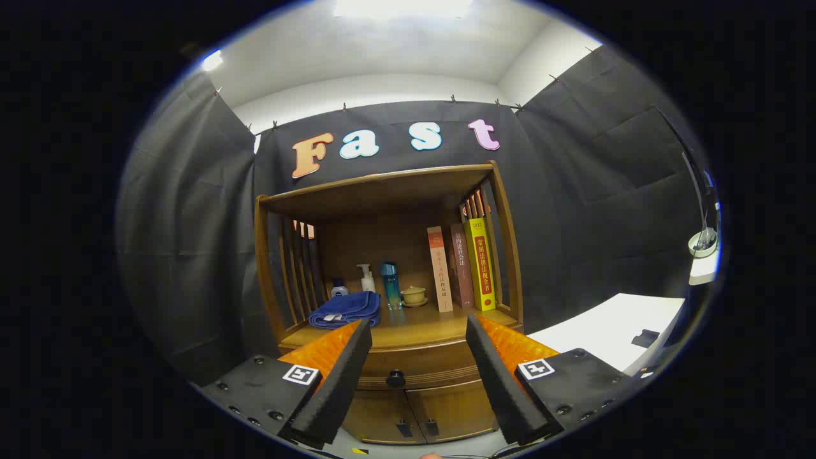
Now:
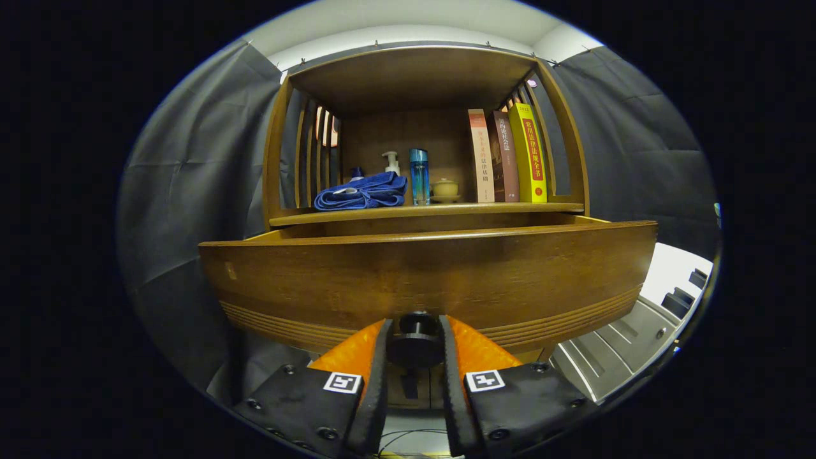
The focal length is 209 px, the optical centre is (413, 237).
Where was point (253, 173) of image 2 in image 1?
[240, 260]
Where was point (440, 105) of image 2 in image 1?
[404, 211]
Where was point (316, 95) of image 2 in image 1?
[289, 213]
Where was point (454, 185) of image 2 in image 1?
[421, 293]
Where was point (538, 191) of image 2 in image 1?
[487, 302]
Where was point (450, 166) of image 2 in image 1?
[417, 271]
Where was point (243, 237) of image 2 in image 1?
[241, 323]
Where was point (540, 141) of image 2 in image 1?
[489, 254]
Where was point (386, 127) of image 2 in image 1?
[357, 234]
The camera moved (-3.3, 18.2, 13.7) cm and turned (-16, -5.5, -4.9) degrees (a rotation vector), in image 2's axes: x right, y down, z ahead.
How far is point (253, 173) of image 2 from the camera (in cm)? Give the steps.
Match in image 1: (240, 260)
Lens distortion: too large to triangulate
Estimated depth ≈ 77.4 cm
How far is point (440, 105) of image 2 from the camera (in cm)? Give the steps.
Match in image 1: (404, 211)
Lens distortion: too large to triangulate
Estimated depth ≈ 54.1 cm
